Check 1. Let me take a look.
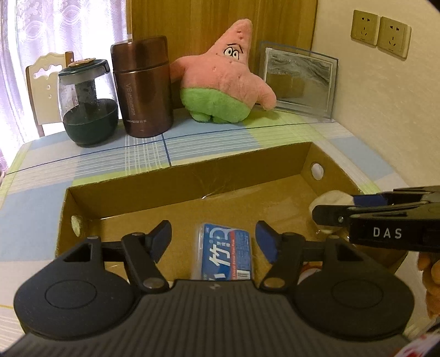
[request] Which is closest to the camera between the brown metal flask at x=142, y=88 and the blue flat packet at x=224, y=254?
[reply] blue flat packet
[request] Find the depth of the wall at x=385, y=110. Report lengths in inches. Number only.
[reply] 13.4
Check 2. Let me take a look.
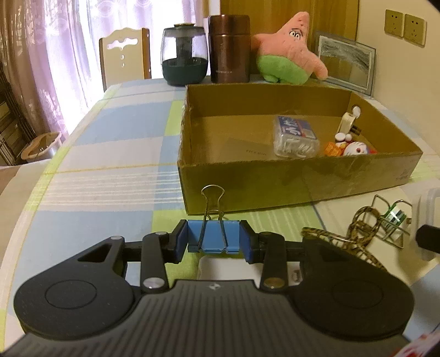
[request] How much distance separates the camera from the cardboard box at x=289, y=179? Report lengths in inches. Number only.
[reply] 7.1
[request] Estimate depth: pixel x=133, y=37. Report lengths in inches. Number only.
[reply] 35.9
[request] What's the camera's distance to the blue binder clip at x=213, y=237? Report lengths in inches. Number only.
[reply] 5.7
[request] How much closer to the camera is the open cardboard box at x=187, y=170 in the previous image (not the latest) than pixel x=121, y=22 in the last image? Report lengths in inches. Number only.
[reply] 30.0
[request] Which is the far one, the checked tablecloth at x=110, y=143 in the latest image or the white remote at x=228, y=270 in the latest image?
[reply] checked tablecloth
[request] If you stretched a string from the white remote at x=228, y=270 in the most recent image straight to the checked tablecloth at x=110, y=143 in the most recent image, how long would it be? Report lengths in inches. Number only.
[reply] 10.8
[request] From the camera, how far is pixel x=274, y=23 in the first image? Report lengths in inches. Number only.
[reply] 16.4
